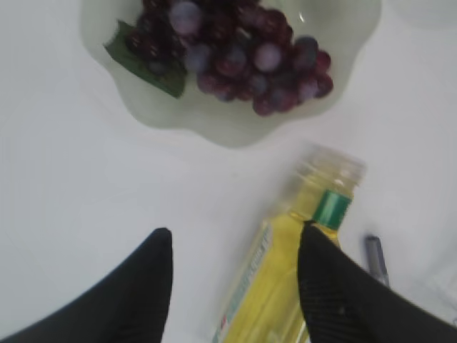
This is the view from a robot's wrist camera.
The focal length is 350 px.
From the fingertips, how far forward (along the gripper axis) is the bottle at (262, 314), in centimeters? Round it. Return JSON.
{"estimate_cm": 11}

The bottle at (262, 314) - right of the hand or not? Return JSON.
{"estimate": true}

